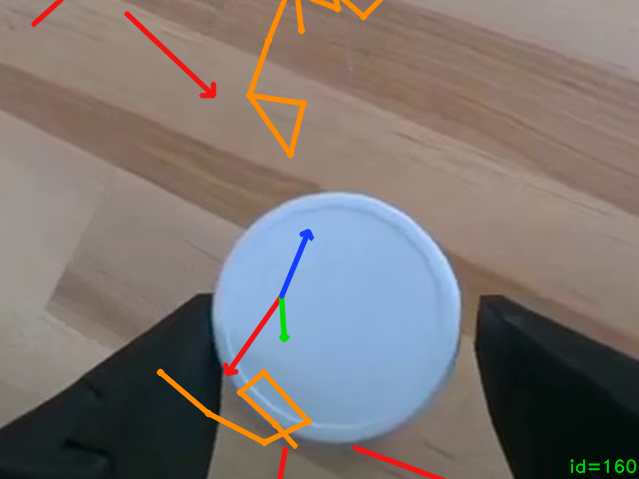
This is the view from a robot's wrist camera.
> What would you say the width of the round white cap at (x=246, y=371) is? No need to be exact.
approx. 36 mm
